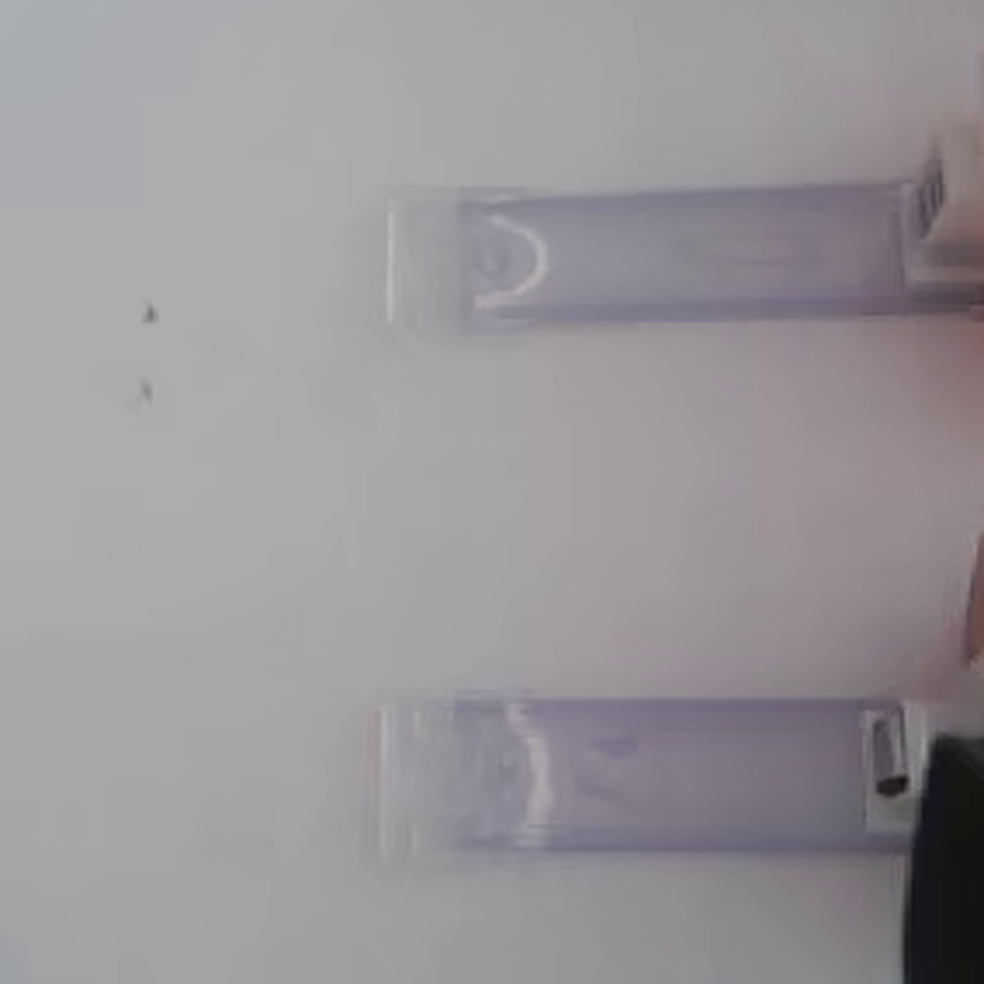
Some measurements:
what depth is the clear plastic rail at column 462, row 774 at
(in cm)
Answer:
Around 38.6cm
